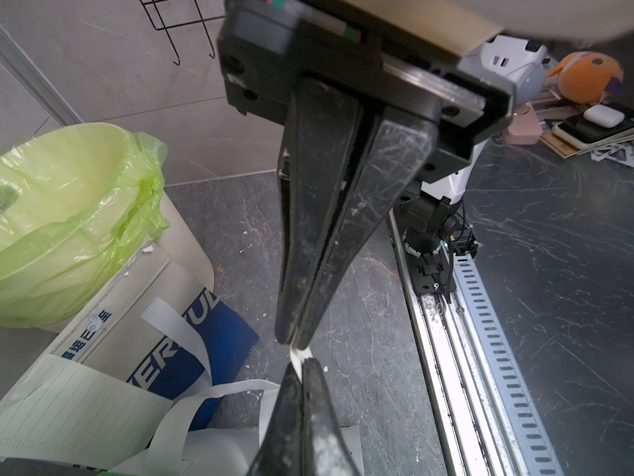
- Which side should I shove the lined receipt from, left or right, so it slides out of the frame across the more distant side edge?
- left
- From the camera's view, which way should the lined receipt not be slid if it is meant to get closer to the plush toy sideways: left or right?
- left
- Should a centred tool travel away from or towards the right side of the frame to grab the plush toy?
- towards
